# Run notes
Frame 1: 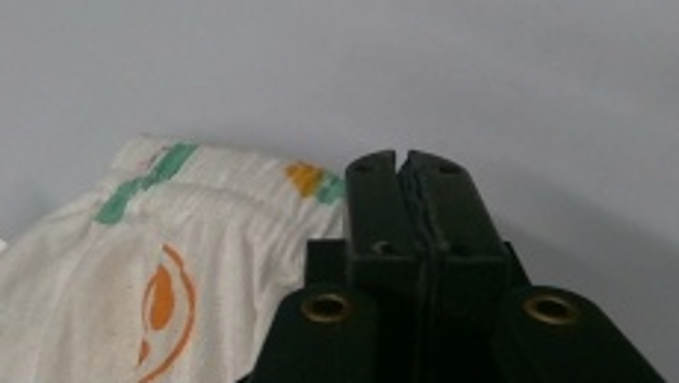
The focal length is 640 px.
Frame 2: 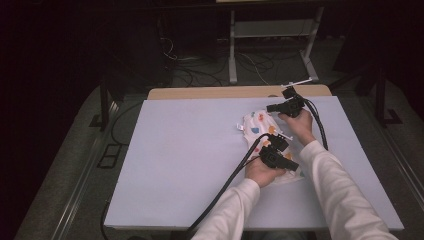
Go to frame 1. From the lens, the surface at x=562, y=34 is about 169 mm away.
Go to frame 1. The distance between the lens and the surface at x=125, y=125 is 198 mm.
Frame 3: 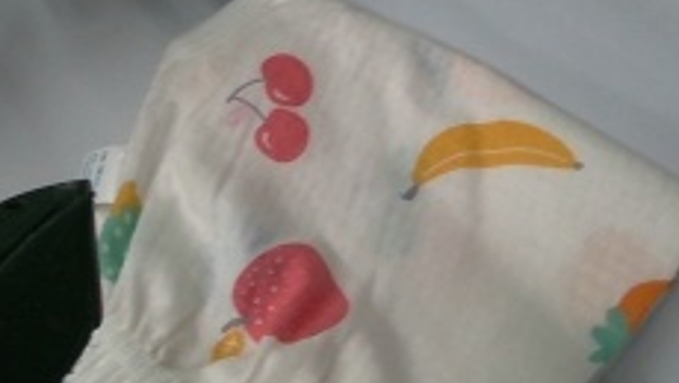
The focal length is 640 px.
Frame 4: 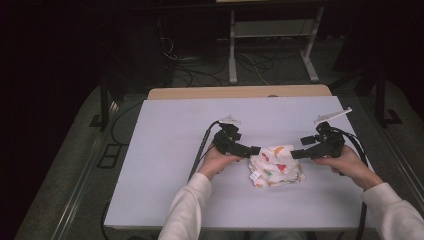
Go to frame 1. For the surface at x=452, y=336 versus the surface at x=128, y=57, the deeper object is the surface at x=128, y=57.
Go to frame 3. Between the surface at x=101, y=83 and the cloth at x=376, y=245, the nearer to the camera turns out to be the cloth at x=376, y=245.
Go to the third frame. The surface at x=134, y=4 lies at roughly 268 mm from the camera.
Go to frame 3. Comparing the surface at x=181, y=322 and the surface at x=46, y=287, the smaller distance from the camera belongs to the surface at x=46, y=287.
